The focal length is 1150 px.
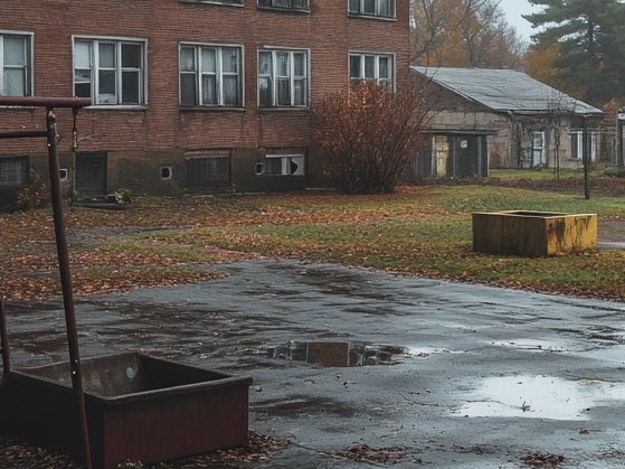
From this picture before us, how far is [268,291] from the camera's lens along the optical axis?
571 inches

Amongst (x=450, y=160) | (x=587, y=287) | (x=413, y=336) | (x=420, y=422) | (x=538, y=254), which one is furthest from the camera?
(x=450, y=160)

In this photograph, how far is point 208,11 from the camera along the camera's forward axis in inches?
1361

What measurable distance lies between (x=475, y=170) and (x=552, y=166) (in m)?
10.5

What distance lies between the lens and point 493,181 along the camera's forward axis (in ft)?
148

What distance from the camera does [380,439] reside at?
7184 millimetres

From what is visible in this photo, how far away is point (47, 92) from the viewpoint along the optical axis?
103ft

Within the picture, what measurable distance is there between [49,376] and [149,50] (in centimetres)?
2668

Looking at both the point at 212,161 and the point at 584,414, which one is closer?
the point at 584,414

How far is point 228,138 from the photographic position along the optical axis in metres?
35.1

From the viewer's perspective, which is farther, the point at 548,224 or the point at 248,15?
the point at 248,15

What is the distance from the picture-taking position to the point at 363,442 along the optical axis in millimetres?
7111

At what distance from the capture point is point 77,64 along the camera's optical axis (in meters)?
31.8

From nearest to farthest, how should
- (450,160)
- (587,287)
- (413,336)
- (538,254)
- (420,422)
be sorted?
(420,422)
(413,336)
(587,287)
(538,254)
(450,160)

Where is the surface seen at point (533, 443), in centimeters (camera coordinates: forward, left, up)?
(701, -135, -127)

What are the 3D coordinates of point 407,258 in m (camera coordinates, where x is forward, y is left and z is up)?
(18.19, -1.51, -0.37)

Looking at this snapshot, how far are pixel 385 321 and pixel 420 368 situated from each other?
260 centimetres

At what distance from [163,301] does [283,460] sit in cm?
705

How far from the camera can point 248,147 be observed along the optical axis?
117ft

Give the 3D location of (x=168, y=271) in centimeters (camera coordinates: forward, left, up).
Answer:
(1651, 202, -51)

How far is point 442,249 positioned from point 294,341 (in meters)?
8.89

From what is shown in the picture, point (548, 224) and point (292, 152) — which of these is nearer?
point (548, 224)

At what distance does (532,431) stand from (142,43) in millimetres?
27414
